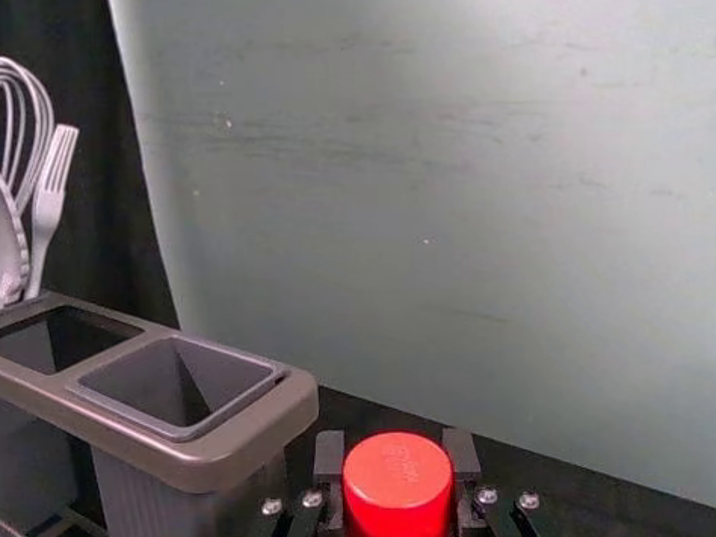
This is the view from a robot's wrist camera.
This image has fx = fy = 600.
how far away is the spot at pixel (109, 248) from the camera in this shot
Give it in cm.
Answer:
~92.9 cm
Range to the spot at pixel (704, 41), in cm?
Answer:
~54.0 cm
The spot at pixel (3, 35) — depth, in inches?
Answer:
~31.8 in
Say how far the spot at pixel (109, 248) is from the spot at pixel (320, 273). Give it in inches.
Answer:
~13.6 in
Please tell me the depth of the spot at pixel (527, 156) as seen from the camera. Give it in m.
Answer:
~0.659 m
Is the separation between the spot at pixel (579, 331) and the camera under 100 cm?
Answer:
yep
